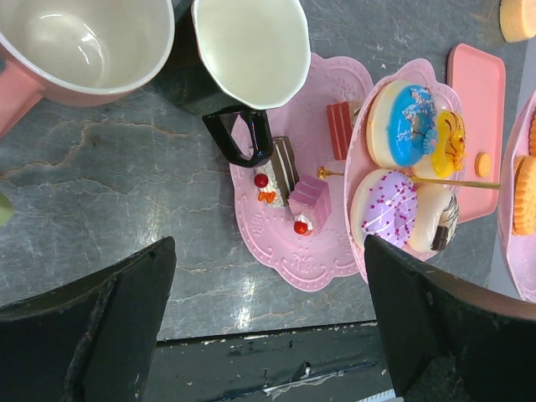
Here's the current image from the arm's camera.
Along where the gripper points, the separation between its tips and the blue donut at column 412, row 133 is 11.8 centimeters.
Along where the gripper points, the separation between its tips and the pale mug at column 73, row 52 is 14.5 centimeters.
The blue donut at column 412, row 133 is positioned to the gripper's right.
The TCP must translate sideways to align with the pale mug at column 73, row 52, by 13.6 centimeters to the left.
